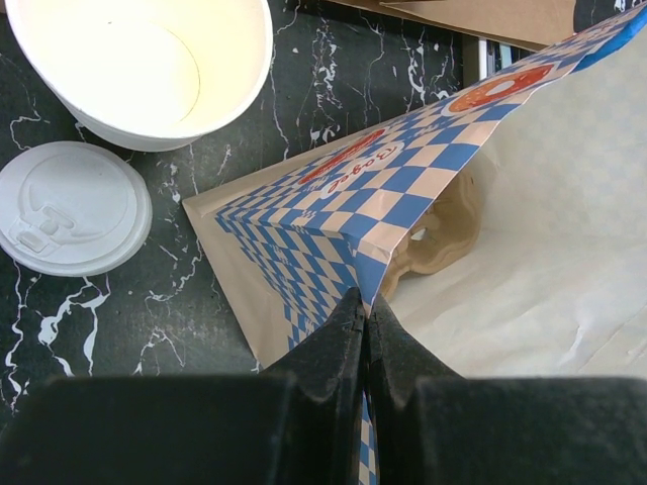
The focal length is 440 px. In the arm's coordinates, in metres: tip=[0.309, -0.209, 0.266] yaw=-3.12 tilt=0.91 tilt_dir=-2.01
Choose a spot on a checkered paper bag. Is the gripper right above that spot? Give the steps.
Checkered paper bag: pixel (622, 263)
Spot straight below the gripper: (317, 281)
Gap right in the picture ≈ 0.223 m
Gap up in the picture ≈ -0.007 m, ignoring height (the point only appears above the landing spot because of the viewpoint)
Picture right, in the arm's axes = (cos(yaw), sin(yaw)) = (cos(-3.12), sin(-3.12)) = (-1.000, -0.022)
Picture up, in the arm's axes = (-sin(yaw), cos(yaw)) = (0.022, -1.000)
Move = gap right × picture right + gap up × picture up = 0.223 × (-1.000, -0.022) + (-0.007) × (0.022, -1.000) = (-0.223, 0.002) m
New position = tip + move = (0.309, -0.209) + (-0.223, 0.002) = (0.086, -0.207) m
Length of the move = √((-0.223)² + 0.002²) = 0.223 m
Lined up (within 0.02 m)? 0.223 ≥ 0.02, so no
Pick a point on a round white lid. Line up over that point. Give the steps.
Round white lid: pixel (69, 202)
Spot straight below the gripper: (317, 281)
Gap right in the picture ≈ -0.101 m
Gap up in the picture ≈ 0.034 m
Picture right, in the arm's axes = (cos(yaw), sin(yaw)) = (cos(-3.12), sin(-3.12)) = (-1.000, -0.022)
Picture up, in the arm's axes = (-sin(yaw), cos(yaw)) = (0.022, -1.000)
Move = gap right × picture right + gap up × picture up = -0.101 × (-1.000, -0.022) + 0.034 × (0.022, -1.000) = (0.102, -0.032) m
New position = tip + move = (0.309, -0.209) + (0.102, -0.032) = (0.411, -0.241) m
Length of the move = √(0.102² + (-0.032)²) = 0.107 m
Lined up before moving (within 0.02 m)? 0.107 ≥ 0.02, so no
